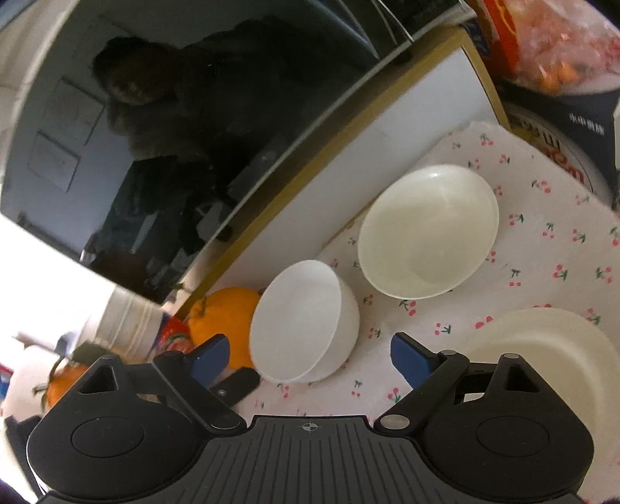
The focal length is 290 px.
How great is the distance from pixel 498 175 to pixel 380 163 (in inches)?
5.12

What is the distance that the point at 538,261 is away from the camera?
0.523 ft

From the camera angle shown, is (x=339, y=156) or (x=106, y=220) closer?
(x=106, y=220)

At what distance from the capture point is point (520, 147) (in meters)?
0.195

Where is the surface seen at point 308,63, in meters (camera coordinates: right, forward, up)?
(-0.002, 0.183, 0.158)

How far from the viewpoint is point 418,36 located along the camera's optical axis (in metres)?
0.172

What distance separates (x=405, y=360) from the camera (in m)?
0.109

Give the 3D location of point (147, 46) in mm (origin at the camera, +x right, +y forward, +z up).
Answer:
(-122, 140, 165)

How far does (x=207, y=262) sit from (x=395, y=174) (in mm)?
252

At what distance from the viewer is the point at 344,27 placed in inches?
6.53

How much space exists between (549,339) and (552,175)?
132 millimetres

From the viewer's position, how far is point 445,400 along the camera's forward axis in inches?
2.56

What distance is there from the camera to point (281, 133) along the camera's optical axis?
216mm

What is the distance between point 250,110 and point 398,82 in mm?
156

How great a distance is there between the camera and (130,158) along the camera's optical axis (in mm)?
194

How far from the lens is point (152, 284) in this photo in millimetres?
275

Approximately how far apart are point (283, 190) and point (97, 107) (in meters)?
0.204

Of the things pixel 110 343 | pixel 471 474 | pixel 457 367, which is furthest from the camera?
pixel 110 343

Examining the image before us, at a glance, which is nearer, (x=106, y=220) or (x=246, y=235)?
(x=106, y=220)

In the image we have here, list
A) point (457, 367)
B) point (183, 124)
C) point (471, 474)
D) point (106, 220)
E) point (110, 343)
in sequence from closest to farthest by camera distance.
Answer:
point (471, 474) < point (457, 367) < point (183, 124) < point (106, 220) < point (110, 343)

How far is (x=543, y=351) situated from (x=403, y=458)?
6.24 inches

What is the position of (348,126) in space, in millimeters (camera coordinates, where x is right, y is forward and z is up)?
(38, 265, 142)
